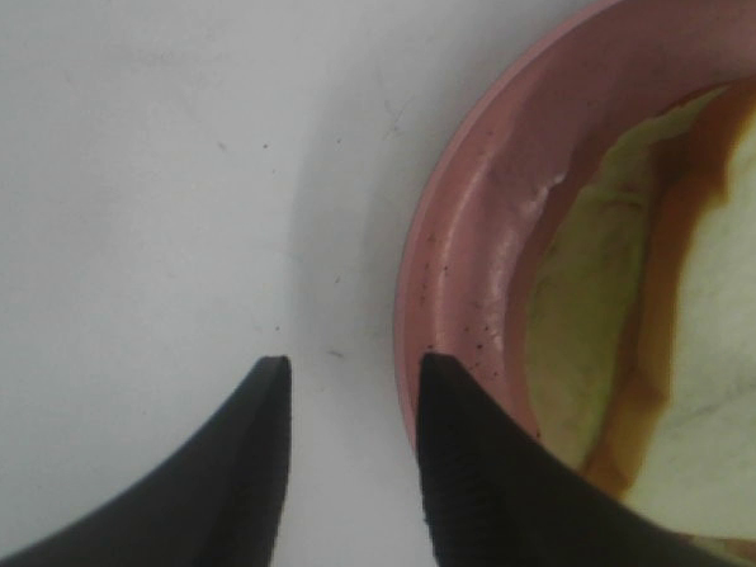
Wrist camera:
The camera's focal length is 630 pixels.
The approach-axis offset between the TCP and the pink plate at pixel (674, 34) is 4 in.
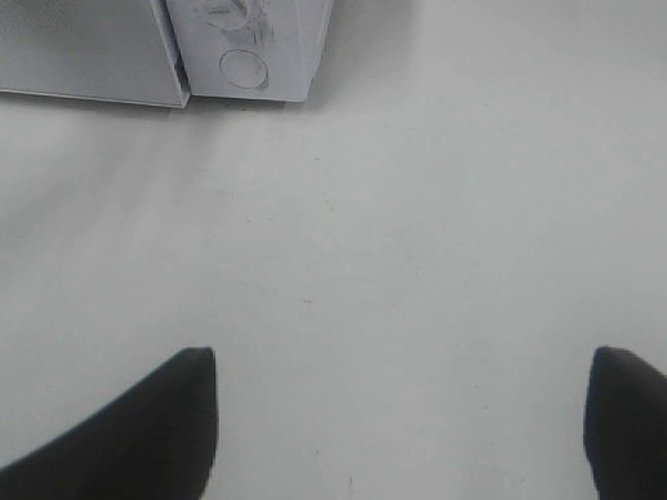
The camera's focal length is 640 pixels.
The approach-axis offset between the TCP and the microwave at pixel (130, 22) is 16 in.
